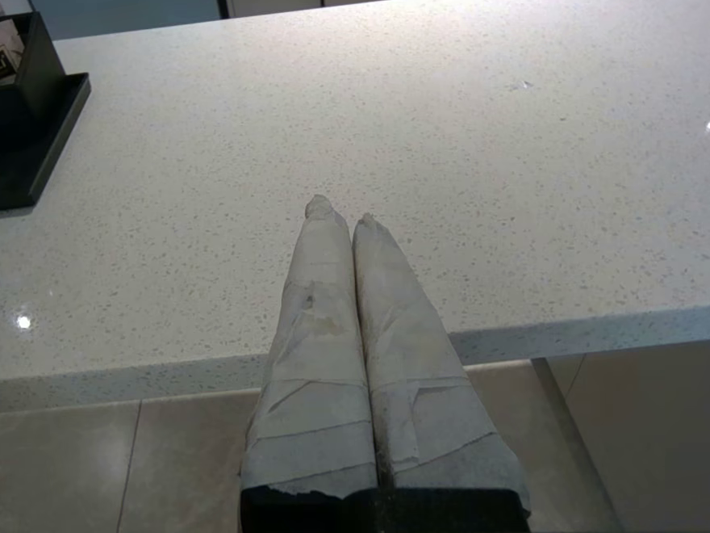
From this vantage point, how far off is point (461, 259)? Report lengths in millimetres.
385mm
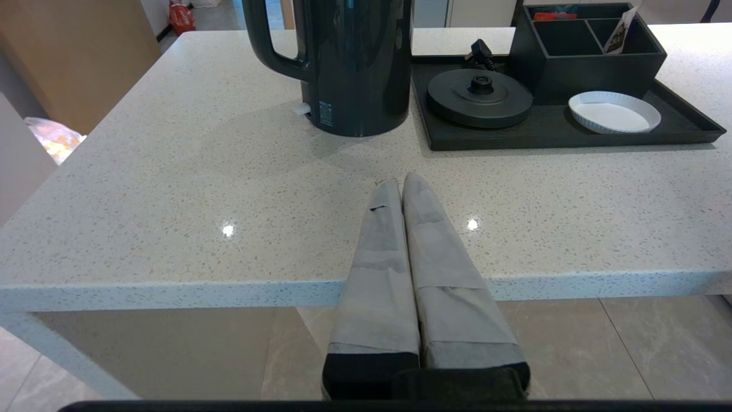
From this vantage point, how far off is point (54, 262)? Report lengths in millimetres.
324mm
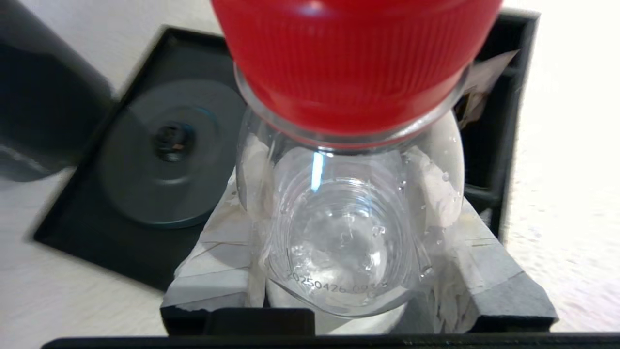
From this vantage point, how far off is point (65, 300)? Report lengths in millimetres.
250mm
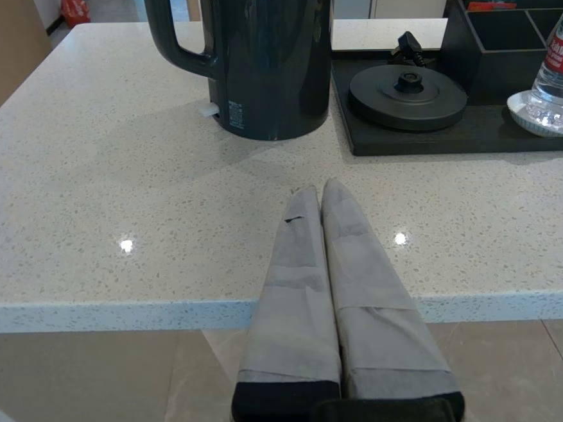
From this vantage point, how far off is point (445, 156)? Report lengths in millimetres.
444mm
